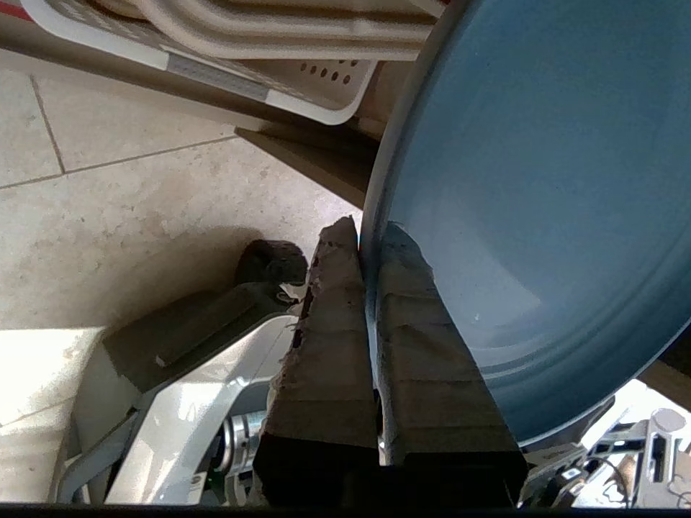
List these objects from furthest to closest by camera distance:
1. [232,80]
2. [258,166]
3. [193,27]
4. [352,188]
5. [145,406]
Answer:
[258,166] > [145,406] > [352,188] > [232,80] > [193,27]

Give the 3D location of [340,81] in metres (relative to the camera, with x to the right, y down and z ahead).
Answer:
(-0.005, -0.154, 0.408)

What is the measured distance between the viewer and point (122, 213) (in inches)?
23.42

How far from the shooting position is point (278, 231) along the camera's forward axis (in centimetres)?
75.5

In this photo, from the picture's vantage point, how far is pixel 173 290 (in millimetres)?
684

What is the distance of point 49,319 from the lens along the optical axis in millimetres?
594

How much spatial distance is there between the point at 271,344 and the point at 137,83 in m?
0.298

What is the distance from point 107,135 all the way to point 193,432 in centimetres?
36.1

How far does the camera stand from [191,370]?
48.0 centimetres

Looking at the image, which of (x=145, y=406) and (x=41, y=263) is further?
(x=41, y=263)

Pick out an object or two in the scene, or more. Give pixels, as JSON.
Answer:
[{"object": "dish", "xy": [569, 180]}]

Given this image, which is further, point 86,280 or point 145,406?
point 86,280

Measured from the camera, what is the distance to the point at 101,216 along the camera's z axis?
580 millimetres

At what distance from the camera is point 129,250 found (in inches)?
24.42

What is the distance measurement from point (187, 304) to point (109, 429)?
0.185 metres

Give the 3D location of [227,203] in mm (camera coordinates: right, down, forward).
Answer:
(-174, -81, 679)

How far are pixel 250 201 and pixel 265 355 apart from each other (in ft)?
0.898

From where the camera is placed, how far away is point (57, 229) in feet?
1.820
